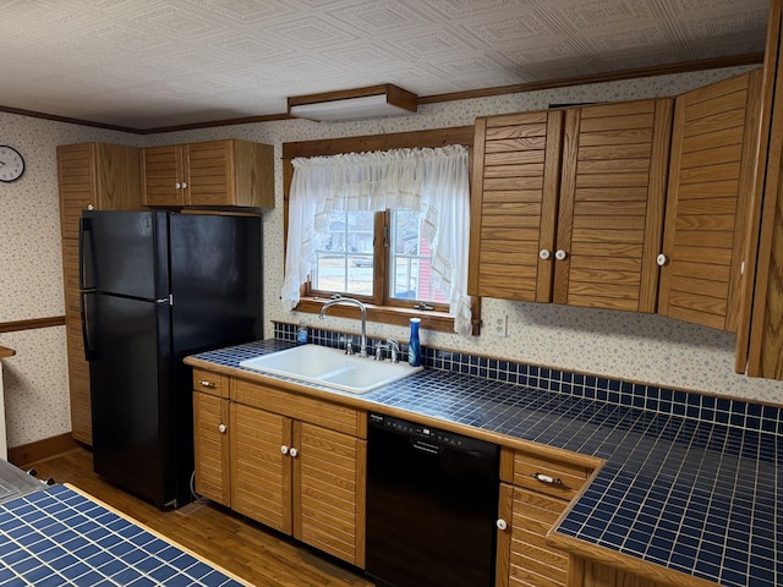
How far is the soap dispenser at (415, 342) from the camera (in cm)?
283.8
